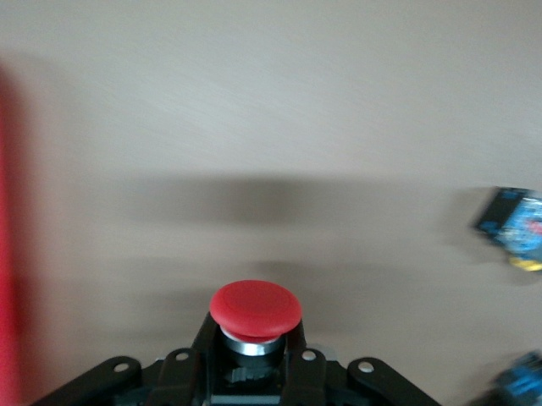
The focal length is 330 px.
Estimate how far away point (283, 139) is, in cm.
19.8
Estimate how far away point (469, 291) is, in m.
0.23
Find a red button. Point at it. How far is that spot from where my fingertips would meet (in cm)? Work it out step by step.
Where the fingertips would meet: pixel (253, 330), depth ≈ 16.4 cm
Red button: pixel (255, 310), depth ≈ 12.4 cm
Ahead = object depth - fingertip depth = 12.4 - 16.4 = -4.0 cm
Right of the fingertips ≈ 0.3 cm
Down from the fingertips ≈ -2.3 cm
Straight-line distance = √(ahead² + right² + down²) = √((-4.0)² + 0.3² + (-2.3)²) = 4.6 cm
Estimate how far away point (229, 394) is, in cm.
11.6
